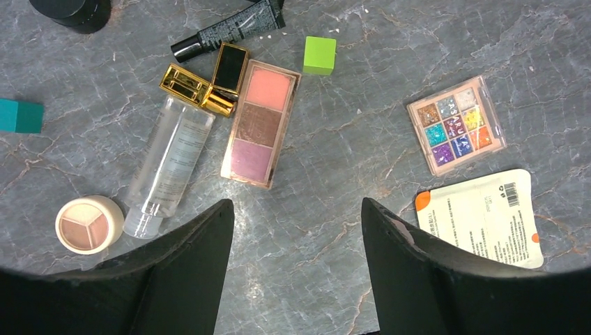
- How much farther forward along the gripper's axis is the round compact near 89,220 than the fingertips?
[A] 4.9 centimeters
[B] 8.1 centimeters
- [A] 4.9 centimeters
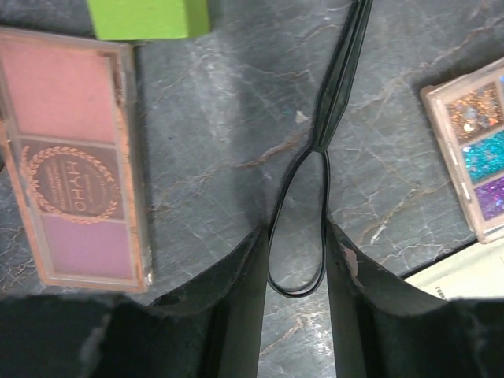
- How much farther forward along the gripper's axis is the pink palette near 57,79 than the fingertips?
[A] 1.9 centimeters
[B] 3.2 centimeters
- [A] 1.9 centimeters
